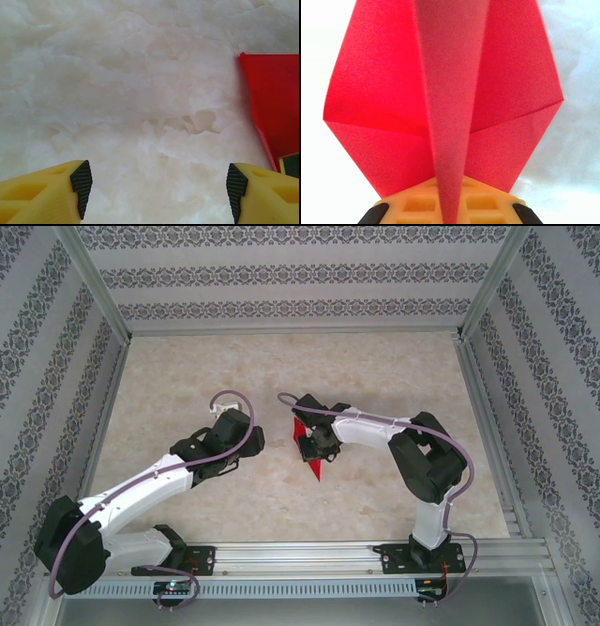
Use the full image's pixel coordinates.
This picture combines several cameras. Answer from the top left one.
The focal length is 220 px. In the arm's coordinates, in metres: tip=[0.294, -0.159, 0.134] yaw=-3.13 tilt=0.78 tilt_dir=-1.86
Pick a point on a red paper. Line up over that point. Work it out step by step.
Red paper: pixel (281, 97)
Where the gripper would land: (123, 164)
Offset right in the picture: about 0.191 m
Offset up in the picture: about 0.078 m
Picture right, in the arm's axes = (cos(yaw), sin(yaw)) = (cos(-3.13), sin(-3.13)) = (-1.000, -0.012)
Picture up, in the arm's axes = (-sin(yaw), cos(yaw)) = (0.012, -1.000)
Move = offset right * picture right + offset up * picture up = 0.191 * (-1.000, -0.012) + 0.078 * (0.012, -1.000) = (-0.190, -0.080) m
Goal = tip + move = (0.294, -0.159) + (-0.190, -0.080) = (0.104, -0.239) m
Length of the move = sqrt((-0.190)^2 + (-0.080)^2) = 0.206 m
Lined up already (within 0.02 m)? 0.206 >= 0.02, so no
